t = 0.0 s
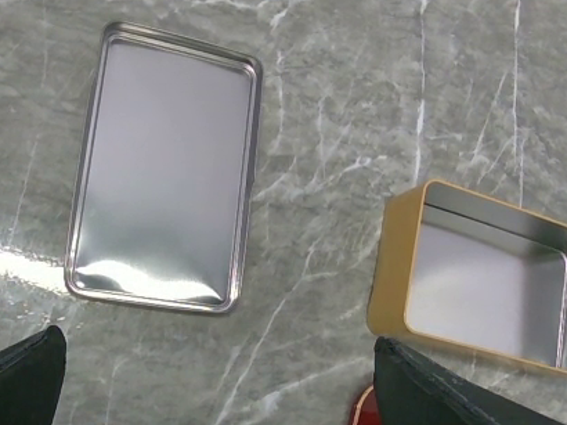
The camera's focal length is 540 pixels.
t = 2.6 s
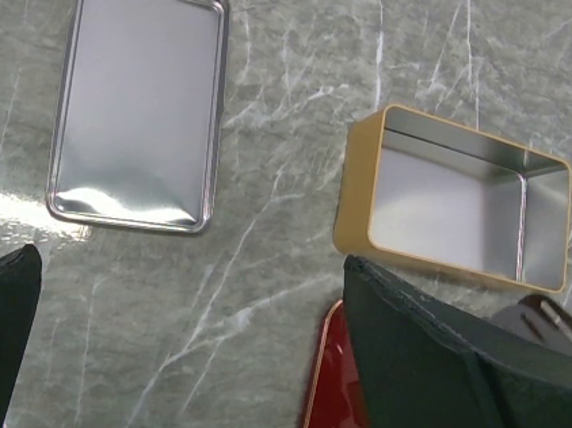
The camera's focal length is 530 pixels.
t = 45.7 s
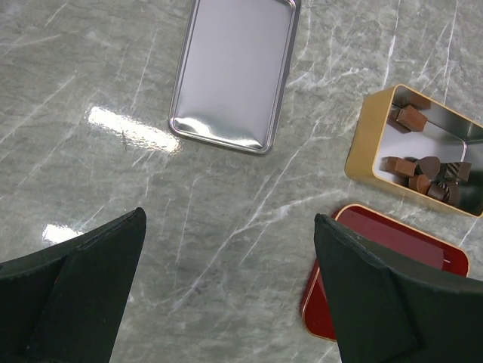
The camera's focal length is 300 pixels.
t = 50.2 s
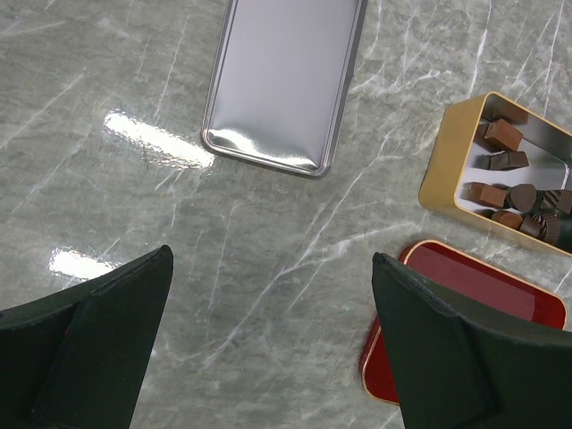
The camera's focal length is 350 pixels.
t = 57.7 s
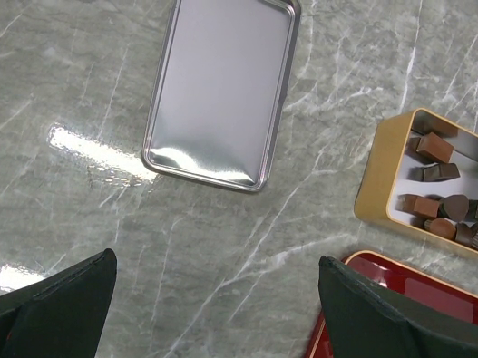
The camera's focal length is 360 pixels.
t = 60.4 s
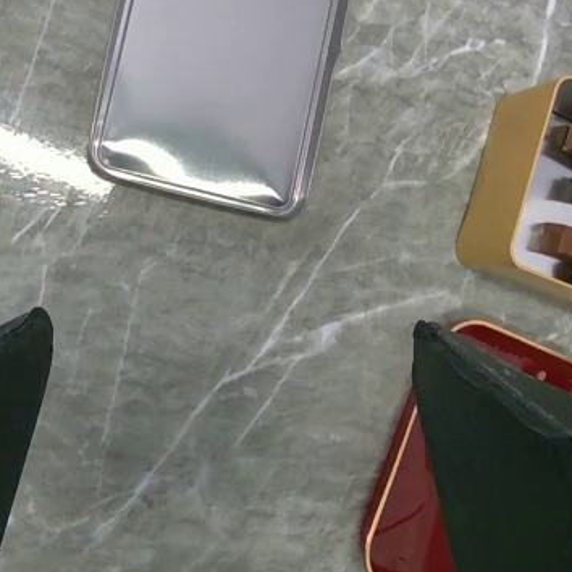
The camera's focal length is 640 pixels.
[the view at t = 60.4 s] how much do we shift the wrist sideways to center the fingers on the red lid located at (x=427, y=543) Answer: right by 111mm
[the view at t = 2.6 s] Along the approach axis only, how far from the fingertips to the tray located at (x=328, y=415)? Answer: 51mm
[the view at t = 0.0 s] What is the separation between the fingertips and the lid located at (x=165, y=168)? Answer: 259mm
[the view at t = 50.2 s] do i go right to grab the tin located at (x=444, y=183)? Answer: yep
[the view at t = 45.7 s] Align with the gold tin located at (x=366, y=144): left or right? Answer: right
